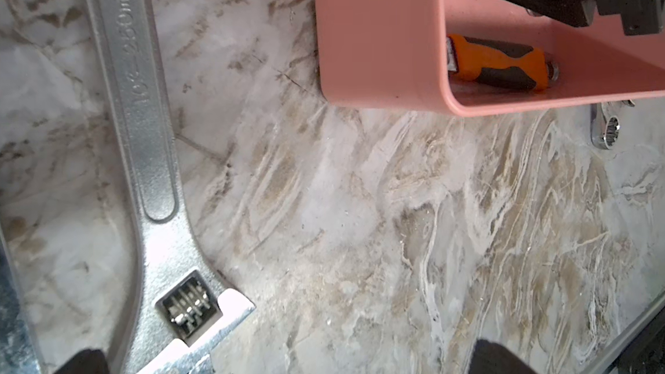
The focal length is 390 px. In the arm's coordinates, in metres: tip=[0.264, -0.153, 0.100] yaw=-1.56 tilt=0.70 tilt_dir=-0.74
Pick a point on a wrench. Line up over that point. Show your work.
Wrench: at (187, 308)
Spot straight below the gripper: (199, 277)
Offset right in the picture ~ -0.005 m
Offset up in the picture ~ -0.011 m
Picture right, in the arm's axes = (cos(yaw), sin(yaw)) = (cos(-1.56), sin(-1.56)) = (0.011, -1.000)
Picture up, in the arm's axes = (-sin(yaw), cos(yaw)) = (1.000, 0.011)
Move = offset right * picture right + offset up * picture up = -0.005 * (0.011, -1.000) + (-0.011) * (1.000, 0.011) = (-0.011, 0.005) m
Goal = tip + move = (0.264, -0.153) + (-0.011, 0.005) = (0.253, -0.148) m
Length of the move = sqrt((-0.011)**2 + 0.005**2) = 0.012 m
Lined up before the move (within 0.02 m)? 0.012 < 0.02, so yes
